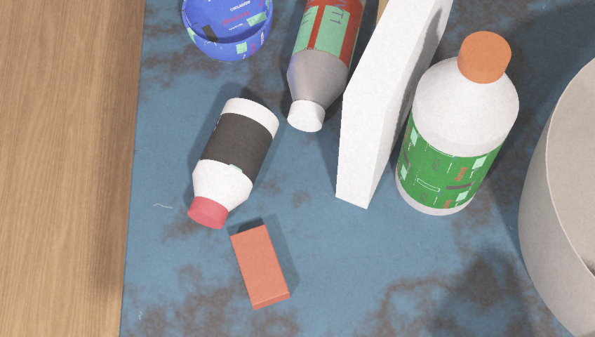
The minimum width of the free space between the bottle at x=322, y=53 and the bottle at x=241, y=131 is 0.8 cm.
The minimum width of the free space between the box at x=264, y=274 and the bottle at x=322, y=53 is 9.2 cm.
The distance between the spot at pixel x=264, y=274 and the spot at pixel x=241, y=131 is 11.5 cm.
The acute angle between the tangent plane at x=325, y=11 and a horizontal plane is 8 deg.
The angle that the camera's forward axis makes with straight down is 25 deg.
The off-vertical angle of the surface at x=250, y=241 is 90 deg.
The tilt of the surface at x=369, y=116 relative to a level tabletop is 90 deg.
